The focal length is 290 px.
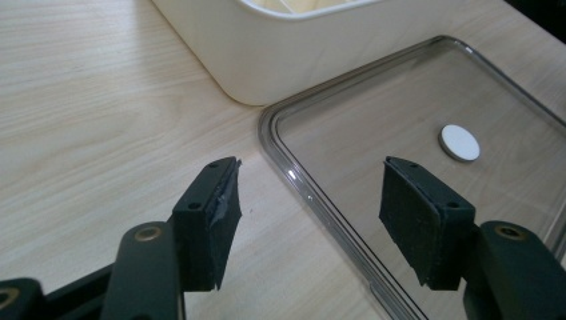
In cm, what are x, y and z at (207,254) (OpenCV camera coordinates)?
(-1.9, 2.4, 7.3)

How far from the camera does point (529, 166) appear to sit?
0.854 feet

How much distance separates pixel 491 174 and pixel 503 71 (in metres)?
0.181

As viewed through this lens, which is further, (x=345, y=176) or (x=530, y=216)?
(x=530, y=216)

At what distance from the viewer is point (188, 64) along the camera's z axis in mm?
211

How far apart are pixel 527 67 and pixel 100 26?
473 millimetres

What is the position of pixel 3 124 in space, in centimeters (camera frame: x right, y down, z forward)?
(-15.1, -1.9, 15.5)

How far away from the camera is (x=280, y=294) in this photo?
149 millimetres

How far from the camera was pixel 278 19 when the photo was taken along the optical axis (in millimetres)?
140

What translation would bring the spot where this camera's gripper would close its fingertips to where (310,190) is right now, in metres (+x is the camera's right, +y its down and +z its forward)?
(0.008, 0.012, 0.072)

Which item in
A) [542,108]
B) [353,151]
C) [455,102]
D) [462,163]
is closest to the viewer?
[353,151]

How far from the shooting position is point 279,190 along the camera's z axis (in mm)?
180

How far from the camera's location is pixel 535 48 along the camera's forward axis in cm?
40.5

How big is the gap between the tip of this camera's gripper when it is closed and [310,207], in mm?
69

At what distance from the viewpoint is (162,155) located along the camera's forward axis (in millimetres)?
171

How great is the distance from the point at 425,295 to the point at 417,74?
21.0 centimetres

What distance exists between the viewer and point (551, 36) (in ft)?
1.460

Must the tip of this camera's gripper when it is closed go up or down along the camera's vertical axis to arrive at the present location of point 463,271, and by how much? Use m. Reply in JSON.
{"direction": "down", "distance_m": 0.021}

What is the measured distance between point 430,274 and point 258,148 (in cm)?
13.4

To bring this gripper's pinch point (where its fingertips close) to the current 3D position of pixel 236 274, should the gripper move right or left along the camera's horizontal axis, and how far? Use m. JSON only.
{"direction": "left", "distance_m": 0.033}

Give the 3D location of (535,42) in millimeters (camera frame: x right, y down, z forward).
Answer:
(367, -172, 419)

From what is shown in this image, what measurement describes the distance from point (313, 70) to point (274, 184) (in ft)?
0.283

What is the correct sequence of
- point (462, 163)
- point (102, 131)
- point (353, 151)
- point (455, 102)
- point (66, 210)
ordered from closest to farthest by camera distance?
point (66, 210) < point (102, 131) < point (353, 151) < point (462, 163) < point (455, 102)

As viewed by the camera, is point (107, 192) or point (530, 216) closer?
point (107, 192)

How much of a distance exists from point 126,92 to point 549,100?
0.438 metres

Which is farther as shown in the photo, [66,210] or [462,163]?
[462,163]

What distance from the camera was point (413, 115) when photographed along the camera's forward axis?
25.2cm
